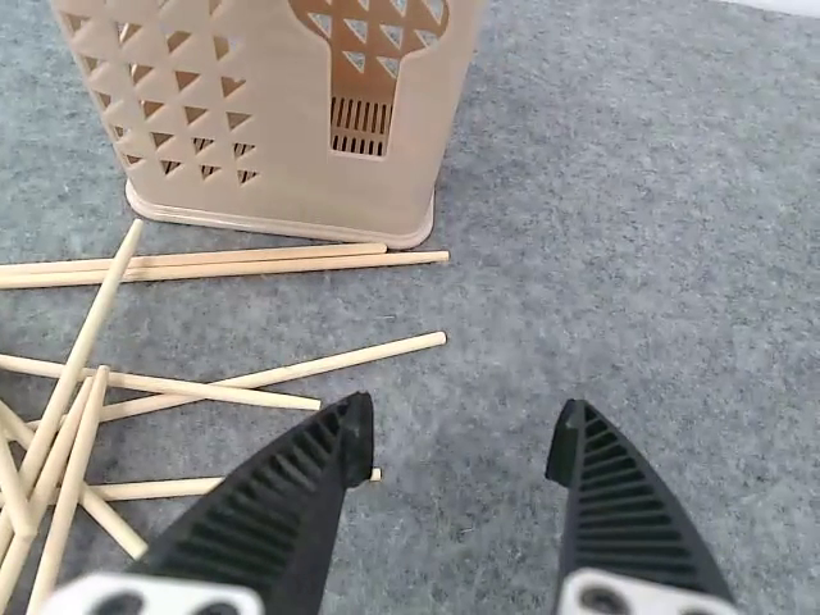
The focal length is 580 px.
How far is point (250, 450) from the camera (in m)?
0.220
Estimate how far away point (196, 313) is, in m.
0.245
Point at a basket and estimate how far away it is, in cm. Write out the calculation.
Location: (270, 115)
Opposite edges: (104, 124), (452, 124)
Apparent size = 452 - 104 = 348 px
Physical size ≈ 13.4 cm
Distance from the camera = focal length * physical size / apparent size = 580 * 13.4 / 348 = 22.3 cm
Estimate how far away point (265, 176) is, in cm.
24.3
